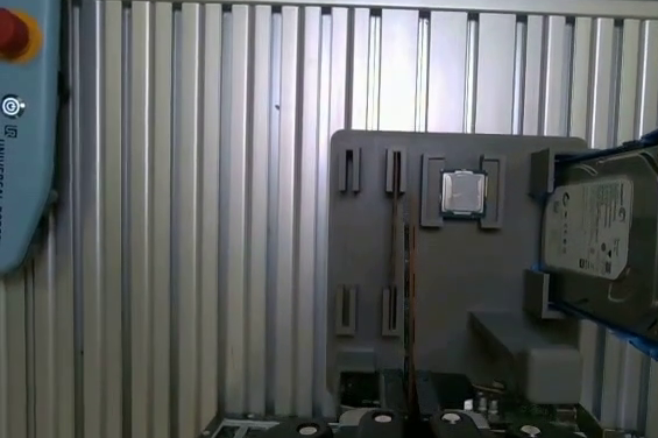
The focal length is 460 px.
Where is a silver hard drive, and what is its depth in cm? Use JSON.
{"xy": [611, 242], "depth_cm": 26.6}
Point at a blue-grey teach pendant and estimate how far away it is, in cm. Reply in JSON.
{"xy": [23, 132], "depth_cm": 32.7}
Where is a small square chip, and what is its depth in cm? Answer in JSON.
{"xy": [465, 193], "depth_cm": 35.5}
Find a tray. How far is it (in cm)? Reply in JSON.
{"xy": [466, 295], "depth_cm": 37.0}
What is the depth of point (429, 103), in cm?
36.8
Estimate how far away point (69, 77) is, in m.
0.36
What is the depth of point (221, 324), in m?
0.38
